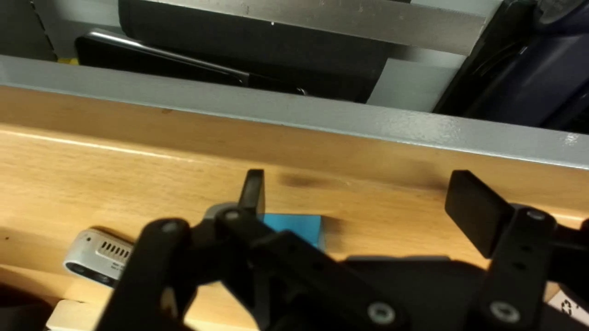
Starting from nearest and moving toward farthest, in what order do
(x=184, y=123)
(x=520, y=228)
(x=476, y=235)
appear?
1. (x=520, y=228)
2. (x=476, y=235)
3. (x=184, y=123)

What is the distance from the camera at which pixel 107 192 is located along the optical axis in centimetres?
20.1

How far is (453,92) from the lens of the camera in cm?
28.8

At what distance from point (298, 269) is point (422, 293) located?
0.031 m

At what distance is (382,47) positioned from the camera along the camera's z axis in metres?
0.231

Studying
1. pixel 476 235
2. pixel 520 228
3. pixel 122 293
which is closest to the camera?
pixel 122 293

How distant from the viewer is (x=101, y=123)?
0.185m

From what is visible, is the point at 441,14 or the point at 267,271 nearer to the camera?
the point at 267,271

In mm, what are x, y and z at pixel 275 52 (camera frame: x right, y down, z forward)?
(-15, -84, 248)

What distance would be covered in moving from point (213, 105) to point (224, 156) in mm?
48

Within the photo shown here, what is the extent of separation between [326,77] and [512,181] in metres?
0.142

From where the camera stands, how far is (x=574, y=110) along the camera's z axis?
26.6 cm

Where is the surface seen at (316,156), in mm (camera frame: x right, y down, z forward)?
(11, -5, 175)

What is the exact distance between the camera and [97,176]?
0.192 metres

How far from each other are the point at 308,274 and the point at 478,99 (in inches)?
10.56

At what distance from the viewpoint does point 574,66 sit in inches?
9.84

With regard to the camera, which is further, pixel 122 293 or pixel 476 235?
pixel 476 235

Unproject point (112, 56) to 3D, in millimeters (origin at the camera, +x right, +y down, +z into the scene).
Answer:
(-151, -91, 278)

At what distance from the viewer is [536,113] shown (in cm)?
27.5

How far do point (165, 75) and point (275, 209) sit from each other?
6.50 inches

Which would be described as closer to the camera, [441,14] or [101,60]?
[441,14]

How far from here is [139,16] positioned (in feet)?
0.820

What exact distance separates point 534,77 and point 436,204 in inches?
6.83
